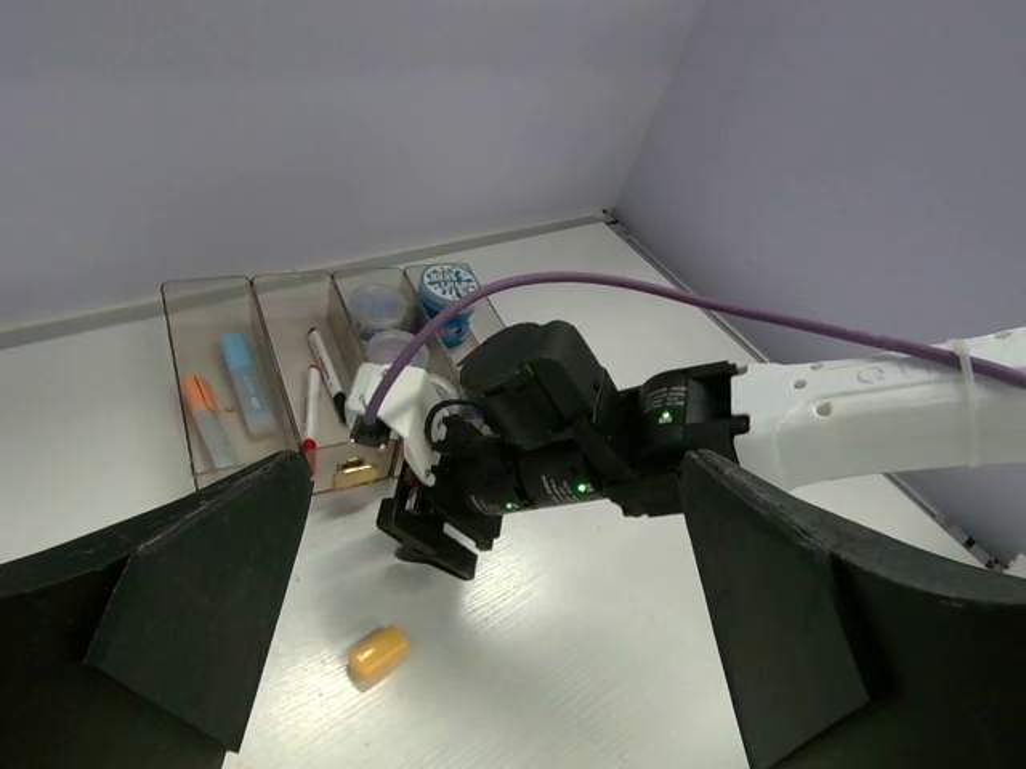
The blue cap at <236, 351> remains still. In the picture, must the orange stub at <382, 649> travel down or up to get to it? Up
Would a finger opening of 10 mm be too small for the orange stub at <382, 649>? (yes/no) Yes
